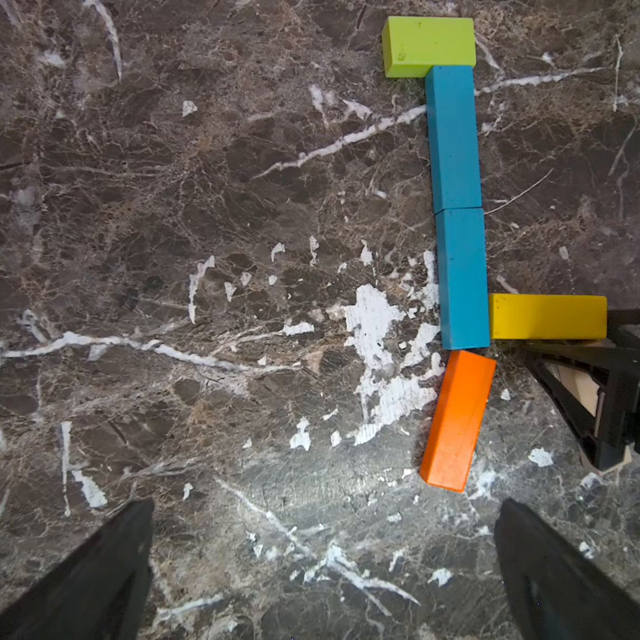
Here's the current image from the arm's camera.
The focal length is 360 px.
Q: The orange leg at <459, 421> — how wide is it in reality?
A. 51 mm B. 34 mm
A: B
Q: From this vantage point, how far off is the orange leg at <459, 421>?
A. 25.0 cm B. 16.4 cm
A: A
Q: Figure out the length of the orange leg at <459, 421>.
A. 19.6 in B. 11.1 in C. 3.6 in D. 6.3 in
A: C
